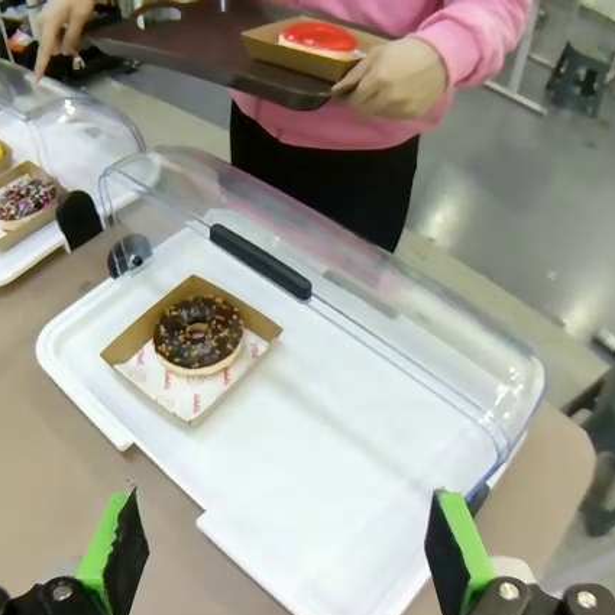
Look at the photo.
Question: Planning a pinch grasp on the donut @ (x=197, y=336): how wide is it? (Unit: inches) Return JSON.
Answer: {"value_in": 3.6}

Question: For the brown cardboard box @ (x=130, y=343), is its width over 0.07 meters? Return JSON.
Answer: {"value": true}

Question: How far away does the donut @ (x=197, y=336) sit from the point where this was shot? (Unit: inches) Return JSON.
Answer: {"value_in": 20.9}

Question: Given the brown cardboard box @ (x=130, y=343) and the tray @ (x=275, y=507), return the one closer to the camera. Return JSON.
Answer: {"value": "tray"}

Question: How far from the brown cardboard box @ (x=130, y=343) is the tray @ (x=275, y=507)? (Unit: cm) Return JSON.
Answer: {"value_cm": 22.7}

